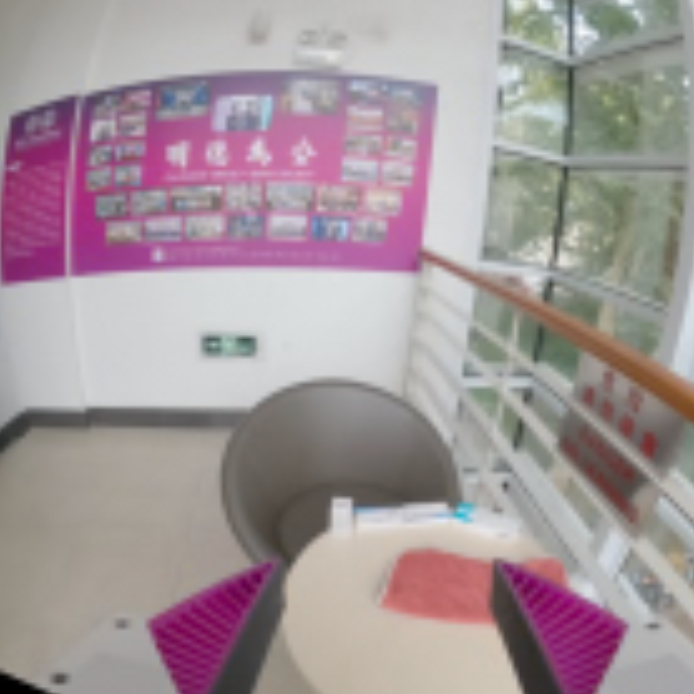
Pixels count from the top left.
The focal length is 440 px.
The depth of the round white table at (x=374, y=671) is 0.6 meters.
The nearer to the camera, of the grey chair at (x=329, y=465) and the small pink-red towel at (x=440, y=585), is the small pink-red towel.
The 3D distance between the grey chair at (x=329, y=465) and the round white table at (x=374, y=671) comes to 1.0 meters.
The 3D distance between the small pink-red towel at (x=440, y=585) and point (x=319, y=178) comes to 2.2 meters.
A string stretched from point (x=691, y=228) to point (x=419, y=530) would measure 1.6 meters.
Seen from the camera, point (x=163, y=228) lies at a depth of 2.4 meters.
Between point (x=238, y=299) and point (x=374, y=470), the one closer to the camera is point (x=374, y=470).
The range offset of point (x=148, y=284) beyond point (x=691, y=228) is 1.2 meters.
